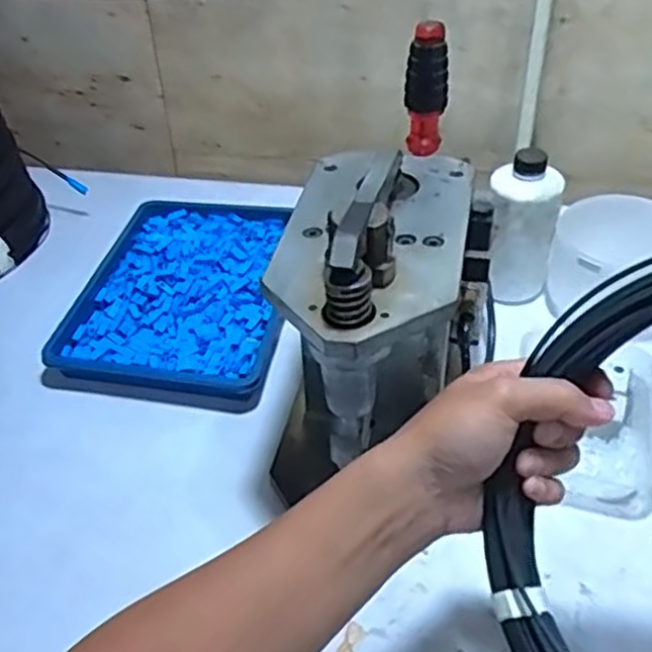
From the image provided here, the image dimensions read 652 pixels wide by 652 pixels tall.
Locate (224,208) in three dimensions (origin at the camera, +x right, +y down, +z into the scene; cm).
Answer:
(-13.4, -15.4, 93.1)

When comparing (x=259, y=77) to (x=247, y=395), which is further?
(x=259, y=77)

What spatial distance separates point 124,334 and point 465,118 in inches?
22.25

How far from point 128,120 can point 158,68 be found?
0.123m

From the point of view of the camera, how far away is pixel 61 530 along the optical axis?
23.79 inches

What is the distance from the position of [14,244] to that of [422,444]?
0.678 m

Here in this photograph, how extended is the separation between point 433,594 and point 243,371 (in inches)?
10.94

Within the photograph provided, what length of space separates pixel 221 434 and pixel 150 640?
317 mm

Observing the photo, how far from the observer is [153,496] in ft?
2.100

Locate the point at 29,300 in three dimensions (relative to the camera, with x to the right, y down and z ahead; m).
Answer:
(-0.348, -0.030, 0.806)

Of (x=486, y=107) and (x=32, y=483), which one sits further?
(x=486, y=107)

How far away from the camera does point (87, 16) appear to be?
1004mm

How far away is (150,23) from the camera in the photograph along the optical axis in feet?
3.303

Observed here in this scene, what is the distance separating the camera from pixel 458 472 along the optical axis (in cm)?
38.6

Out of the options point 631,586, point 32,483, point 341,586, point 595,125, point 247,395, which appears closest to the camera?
point 341,586

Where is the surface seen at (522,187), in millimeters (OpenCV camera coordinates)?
(192, -137, 734)

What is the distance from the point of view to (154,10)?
3.260 ft

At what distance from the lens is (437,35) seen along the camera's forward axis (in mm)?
579

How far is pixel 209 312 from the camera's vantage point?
795 millimetres

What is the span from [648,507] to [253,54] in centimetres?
76.4

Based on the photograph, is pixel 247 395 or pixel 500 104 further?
pixel 500 104

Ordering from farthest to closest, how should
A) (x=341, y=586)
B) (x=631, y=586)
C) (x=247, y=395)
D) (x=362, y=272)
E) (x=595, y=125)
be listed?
(x=595, y=125) > (x=247, y=395) > (x=631, y=586) > (x=362, y=272) > (x=341, y=586)

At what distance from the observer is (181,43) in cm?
101.5
